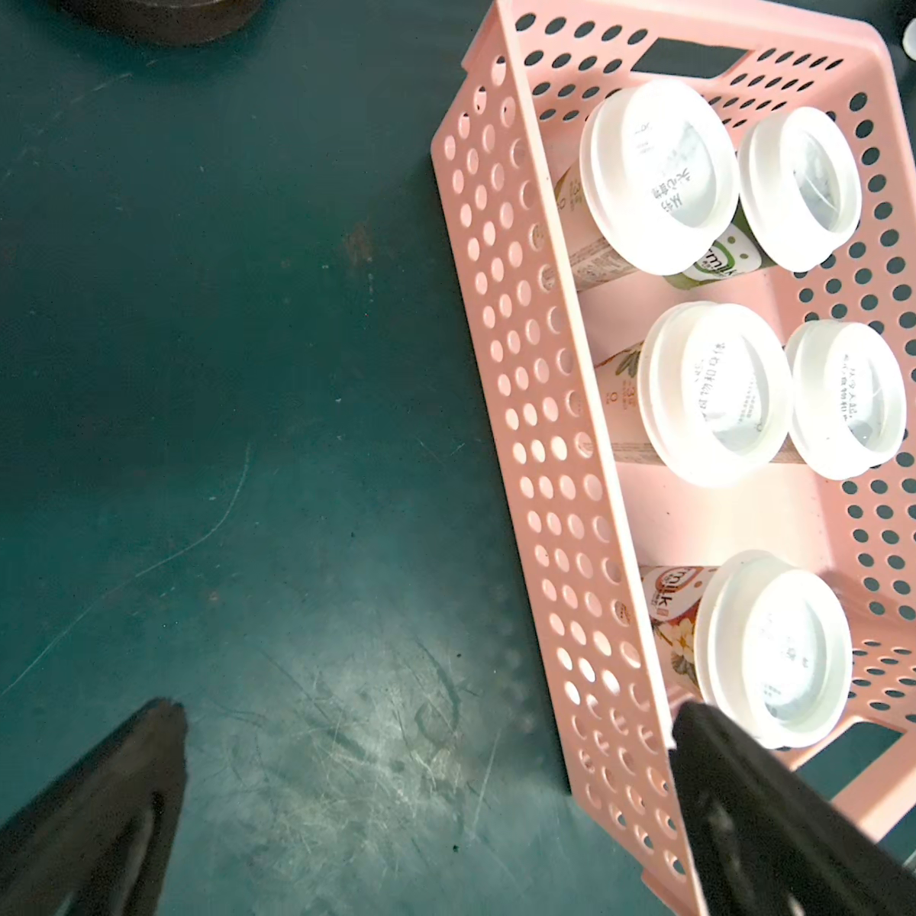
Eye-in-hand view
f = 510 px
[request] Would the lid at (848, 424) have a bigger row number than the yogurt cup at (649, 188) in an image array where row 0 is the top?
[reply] Yes
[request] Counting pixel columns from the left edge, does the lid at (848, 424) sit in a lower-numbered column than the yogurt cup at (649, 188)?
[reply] No
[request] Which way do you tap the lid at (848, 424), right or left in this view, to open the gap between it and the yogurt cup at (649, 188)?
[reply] Right
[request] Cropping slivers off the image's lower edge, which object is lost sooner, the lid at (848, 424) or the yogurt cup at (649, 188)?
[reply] The lid
